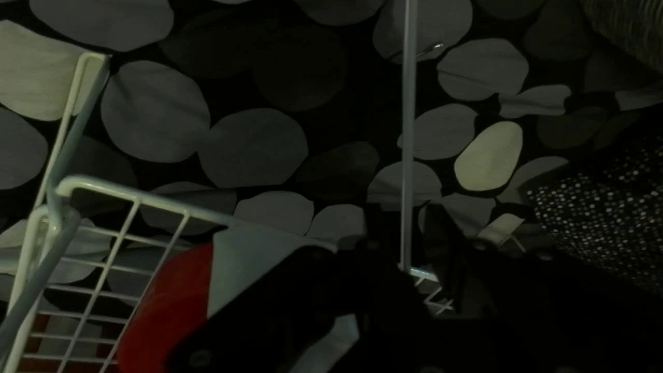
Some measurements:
What distance is the spot at pixel x=635, y=219 from the camera at? Answer in a sentence.
The camera is separated from the spot at pixel x=635, y=219 by 40.4 centimeters.
Between the spot at pixel x=55, y=155 and the spot at pixel x=635, y=219, how far is it? Answer in a sentence.
In the real scene, the spot at pixel x=635, y=219 and the spot at pixel x=55, y=155 are separated by 57.8 centimeters, point to point.
The spot at pixel x=164, y=144 from the spot at pixel x=89, y=45, distance? Answer in a sentence.
Going straight from the spot at pixel x=164, y=144 to the spot at pixel x=89, y=45 covers 9.7 centimeters.
Kindly provide the distance between the spot at pixel x=452, y=60 and the spot at pixel x=628, y=245. Answer in a sentence.
The estimated distance from the spot at pixel x=628, y=245 to the spot at pixel x=452, y=60 is 29.7 centimeters.
For this image, is the spot at pixel x=164, y=144 less than 20 centimeters away from the camera?
no
Please verify whether the lens is less than 70 centimeters from the spot at pixel x=55, y=155.
yes
does the spot at pixel x=452, y=60 sit closer to the lens than the spot at pixel x=642, y=89 does
yes
From the camera, how far is the spot at pixel x=628, y=245? Answer in a sentence.
In camera coordinates, the spot at pixel x=628, y=245 has a depth of 42.2 centimeters.
